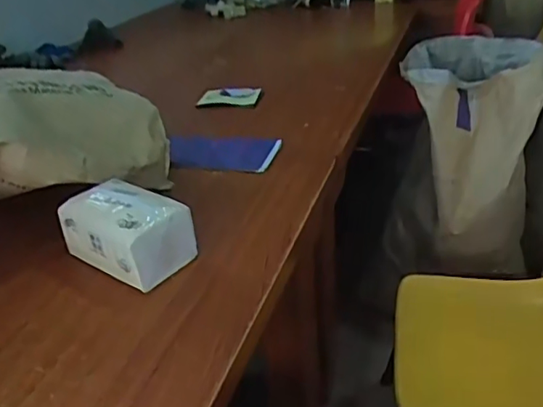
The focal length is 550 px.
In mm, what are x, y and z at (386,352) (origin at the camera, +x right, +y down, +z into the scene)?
(271, 351, 1297)

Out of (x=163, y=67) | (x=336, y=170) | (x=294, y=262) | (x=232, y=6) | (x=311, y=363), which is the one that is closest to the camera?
(x=336, y=170)

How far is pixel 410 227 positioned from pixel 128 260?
0.771 m

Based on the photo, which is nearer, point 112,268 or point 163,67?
point 112,268

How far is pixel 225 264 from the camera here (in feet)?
2.033

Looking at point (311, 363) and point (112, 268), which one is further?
point (311, 363)

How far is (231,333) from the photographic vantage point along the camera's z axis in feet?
1.713

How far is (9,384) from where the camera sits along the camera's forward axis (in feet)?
1.601

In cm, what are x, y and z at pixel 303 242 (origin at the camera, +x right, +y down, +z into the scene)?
(5.7, 7.0, 98.5)

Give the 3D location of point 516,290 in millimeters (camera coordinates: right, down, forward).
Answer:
(415, 147, 931)

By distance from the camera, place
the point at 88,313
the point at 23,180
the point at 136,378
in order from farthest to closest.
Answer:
the point at 23,180, the point at 88,313, the point at 136,378

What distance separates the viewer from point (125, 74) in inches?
58.41

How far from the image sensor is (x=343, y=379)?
1.224 m

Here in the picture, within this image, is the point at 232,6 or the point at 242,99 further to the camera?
the point at 232,6

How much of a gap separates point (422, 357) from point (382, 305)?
54.8 cm

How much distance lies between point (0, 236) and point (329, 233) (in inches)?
21.53

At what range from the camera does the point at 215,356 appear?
0.500 m

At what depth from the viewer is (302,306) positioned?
1104 millimetres

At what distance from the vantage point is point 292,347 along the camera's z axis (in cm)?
113.6

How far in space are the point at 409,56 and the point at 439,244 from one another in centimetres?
41.6

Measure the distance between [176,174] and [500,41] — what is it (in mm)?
773

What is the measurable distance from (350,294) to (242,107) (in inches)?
23.32

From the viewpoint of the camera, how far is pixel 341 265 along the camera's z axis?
1.335 meters
